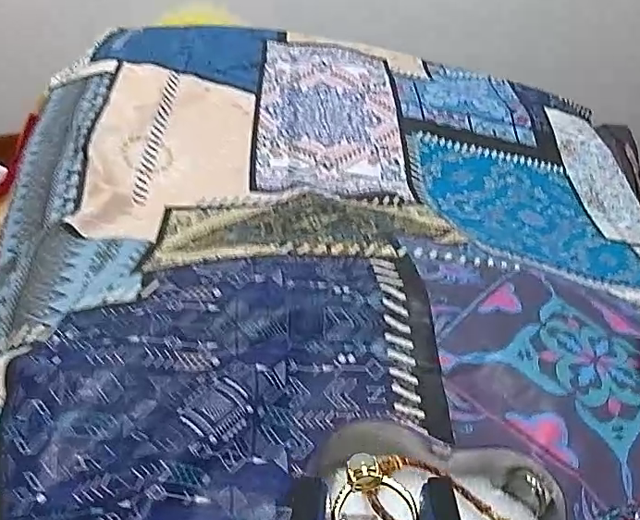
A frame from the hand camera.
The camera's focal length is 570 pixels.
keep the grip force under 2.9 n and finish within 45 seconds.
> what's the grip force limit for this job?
under 2.9 n
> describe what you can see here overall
a big patchwork cover in blues, purple, peach and olive is spread out and fills most of the view. part of the gripper shows at the bottom, with a gold-coloured ring shape and a reddish-brown twisted cord. something bright yellow peeks out behind the far edge.
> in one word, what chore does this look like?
bedmaking
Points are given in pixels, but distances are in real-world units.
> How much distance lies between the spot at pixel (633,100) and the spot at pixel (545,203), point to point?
about 49.1 inches
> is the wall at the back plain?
yes, plain grey
